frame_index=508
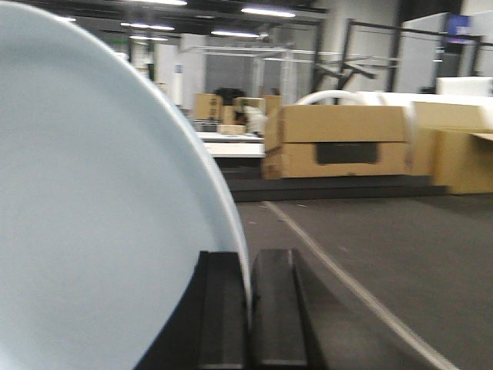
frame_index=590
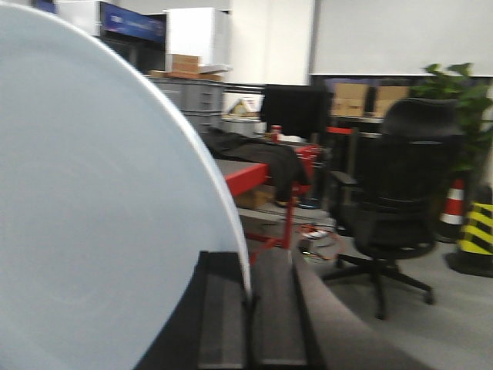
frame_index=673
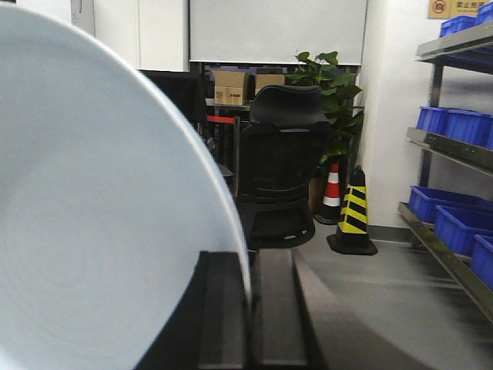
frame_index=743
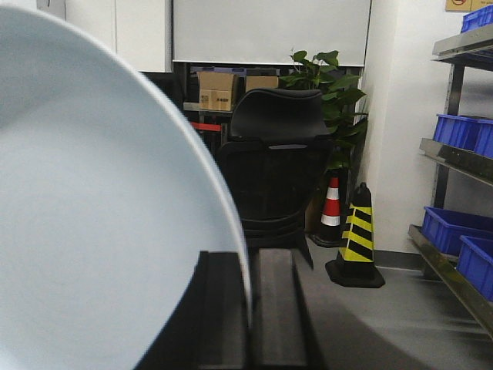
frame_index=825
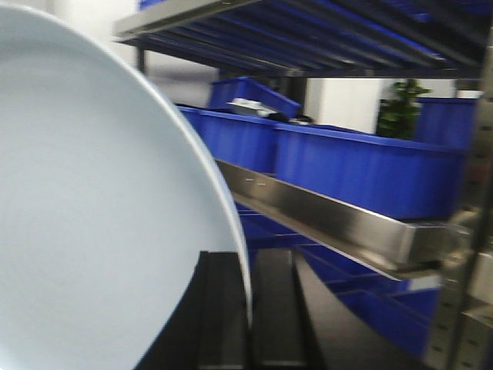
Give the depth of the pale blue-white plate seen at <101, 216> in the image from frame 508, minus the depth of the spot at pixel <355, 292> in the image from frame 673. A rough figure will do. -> -197 cm
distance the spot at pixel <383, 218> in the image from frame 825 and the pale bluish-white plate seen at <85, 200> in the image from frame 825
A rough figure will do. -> roughly 68 cm
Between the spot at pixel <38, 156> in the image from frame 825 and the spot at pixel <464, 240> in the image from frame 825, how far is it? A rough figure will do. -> roughly 73 cm
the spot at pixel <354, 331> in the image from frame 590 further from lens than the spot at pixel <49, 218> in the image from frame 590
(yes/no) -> no
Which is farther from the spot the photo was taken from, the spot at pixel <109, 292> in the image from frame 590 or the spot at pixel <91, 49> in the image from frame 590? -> the spot at pixel <109, 292> in the image from frame 590
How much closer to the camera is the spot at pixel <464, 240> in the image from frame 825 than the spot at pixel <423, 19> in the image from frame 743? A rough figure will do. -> 159 cm
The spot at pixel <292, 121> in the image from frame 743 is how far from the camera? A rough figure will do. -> roughly 145 cm
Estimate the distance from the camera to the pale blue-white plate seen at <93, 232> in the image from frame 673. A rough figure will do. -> roughly 14 cm
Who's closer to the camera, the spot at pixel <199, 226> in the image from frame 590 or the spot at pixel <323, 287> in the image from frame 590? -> the spot at pixel <323, 287> in the image from frame 590
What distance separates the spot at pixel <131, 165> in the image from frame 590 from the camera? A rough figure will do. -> roughly 13 cm
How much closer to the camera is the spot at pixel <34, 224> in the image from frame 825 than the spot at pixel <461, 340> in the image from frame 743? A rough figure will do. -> 163 cm
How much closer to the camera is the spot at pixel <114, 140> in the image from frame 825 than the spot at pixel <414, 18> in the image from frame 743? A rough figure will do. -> 216 cm
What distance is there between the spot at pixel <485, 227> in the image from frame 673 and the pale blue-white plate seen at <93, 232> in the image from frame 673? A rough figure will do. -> roughly 231 cm
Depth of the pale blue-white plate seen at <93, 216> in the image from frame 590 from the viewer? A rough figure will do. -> roughly 14 cm
